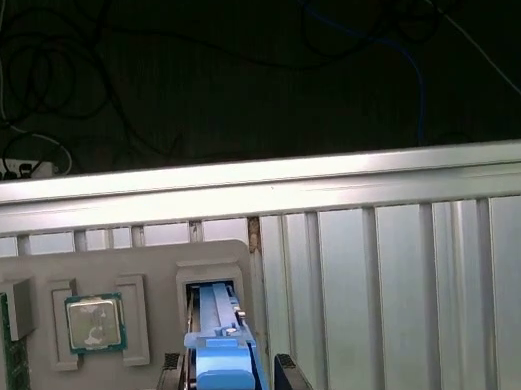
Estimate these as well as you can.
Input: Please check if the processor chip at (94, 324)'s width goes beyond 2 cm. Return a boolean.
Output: true
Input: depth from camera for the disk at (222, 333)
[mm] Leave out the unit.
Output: 145
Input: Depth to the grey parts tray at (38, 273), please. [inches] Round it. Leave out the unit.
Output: 10
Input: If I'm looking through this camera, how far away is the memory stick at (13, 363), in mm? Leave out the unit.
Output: 248
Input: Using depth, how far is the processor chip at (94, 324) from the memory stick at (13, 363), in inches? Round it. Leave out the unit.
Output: 2
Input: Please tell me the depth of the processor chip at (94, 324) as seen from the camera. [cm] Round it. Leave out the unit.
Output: 25
